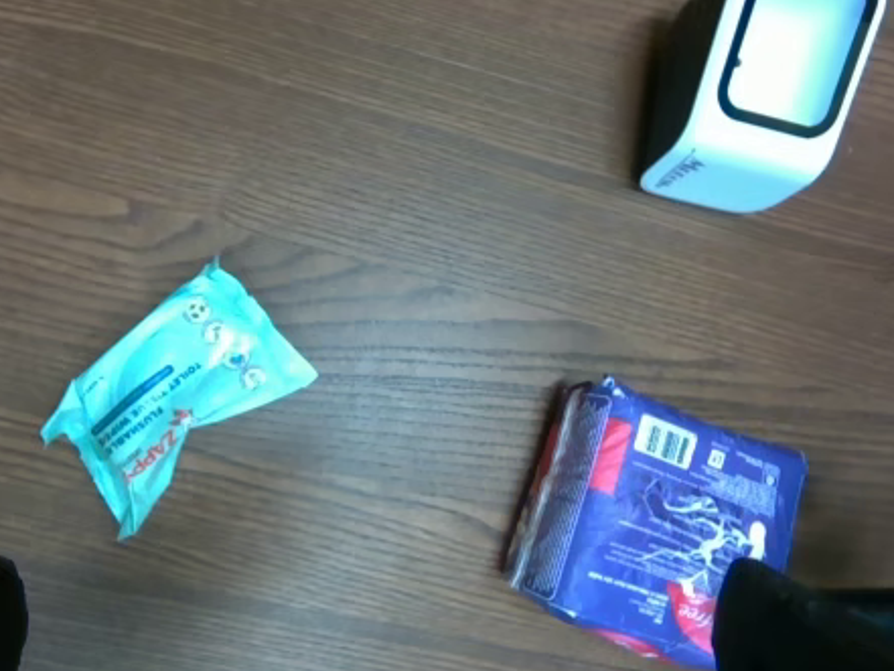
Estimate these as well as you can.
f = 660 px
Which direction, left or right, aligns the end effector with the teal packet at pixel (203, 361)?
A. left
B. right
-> A
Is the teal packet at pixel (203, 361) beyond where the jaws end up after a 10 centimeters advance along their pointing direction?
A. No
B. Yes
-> B
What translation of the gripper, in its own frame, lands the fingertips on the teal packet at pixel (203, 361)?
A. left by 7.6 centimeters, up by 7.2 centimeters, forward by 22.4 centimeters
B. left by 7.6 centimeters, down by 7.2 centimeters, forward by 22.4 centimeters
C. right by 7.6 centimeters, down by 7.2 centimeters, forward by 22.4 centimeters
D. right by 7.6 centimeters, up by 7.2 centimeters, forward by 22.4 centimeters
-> B
